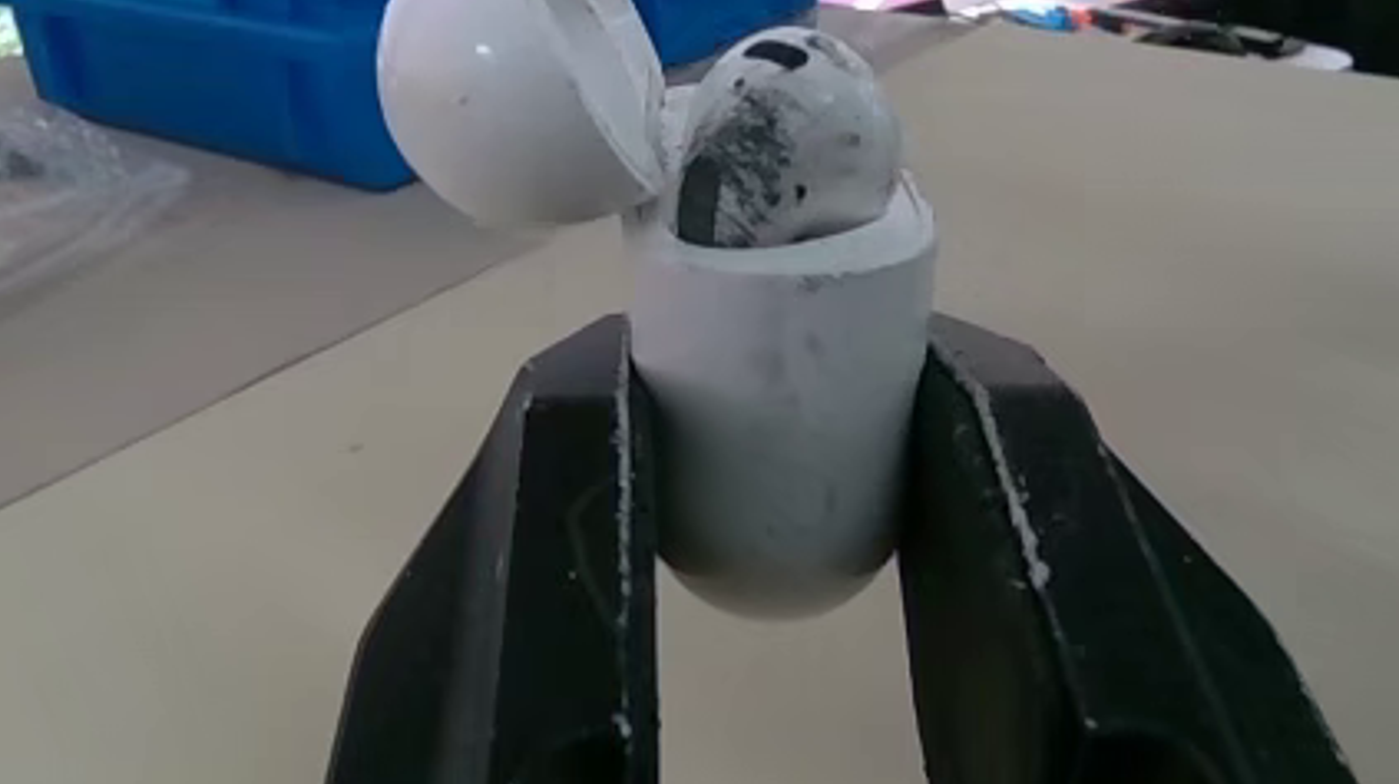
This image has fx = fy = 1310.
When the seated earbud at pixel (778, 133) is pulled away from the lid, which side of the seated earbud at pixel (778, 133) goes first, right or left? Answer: right
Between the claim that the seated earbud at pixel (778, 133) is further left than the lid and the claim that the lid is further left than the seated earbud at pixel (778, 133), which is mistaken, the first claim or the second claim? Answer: the first claim
